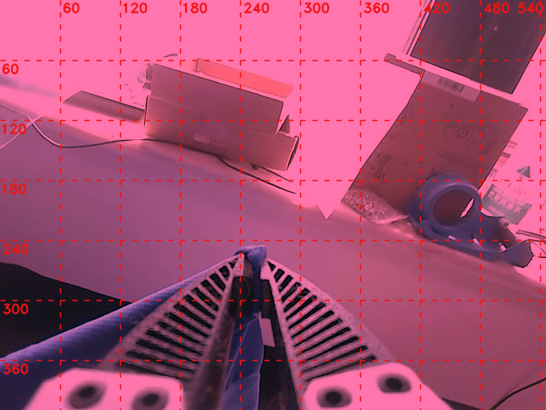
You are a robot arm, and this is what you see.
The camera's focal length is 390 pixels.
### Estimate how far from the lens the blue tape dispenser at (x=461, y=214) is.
approximately 0.567 metres

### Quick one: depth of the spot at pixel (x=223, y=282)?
approximately 0.119 metres

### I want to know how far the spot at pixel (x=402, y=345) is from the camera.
approximately 0.609 metres

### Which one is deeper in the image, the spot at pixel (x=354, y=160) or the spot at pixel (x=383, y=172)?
the spot at pixel (x=383, y=172)

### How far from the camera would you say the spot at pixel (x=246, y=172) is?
approximately 0.522 metres

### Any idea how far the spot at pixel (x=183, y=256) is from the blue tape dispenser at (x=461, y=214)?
approximately 0.411 metres

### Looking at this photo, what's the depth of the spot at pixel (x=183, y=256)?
approximately 0.577 metres

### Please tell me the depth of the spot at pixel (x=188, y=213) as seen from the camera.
approximately 0.545 metres

